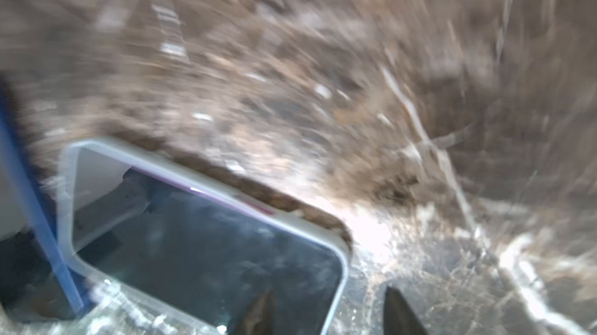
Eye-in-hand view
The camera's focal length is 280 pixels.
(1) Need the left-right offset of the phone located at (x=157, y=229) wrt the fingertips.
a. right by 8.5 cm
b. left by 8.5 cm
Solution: b
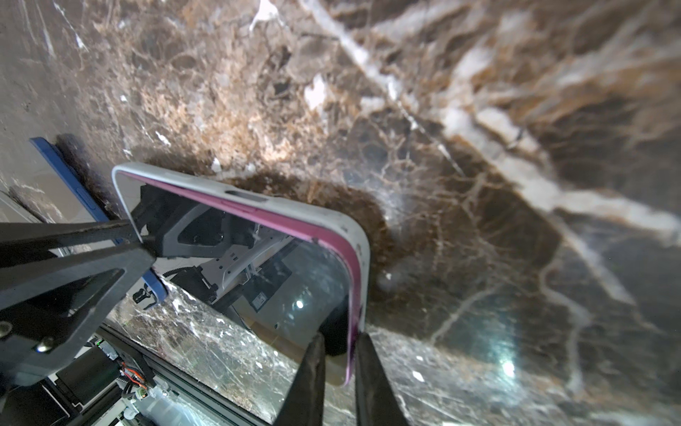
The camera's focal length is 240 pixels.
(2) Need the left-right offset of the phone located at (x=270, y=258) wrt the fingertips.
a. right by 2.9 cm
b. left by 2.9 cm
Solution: b
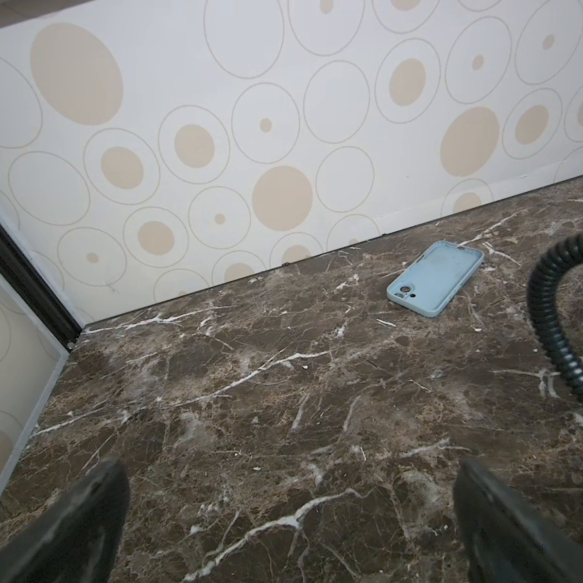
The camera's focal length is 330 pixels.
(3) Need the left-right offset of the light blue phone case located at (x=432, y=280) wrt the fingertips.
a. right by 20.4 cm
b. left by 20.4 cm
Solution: a
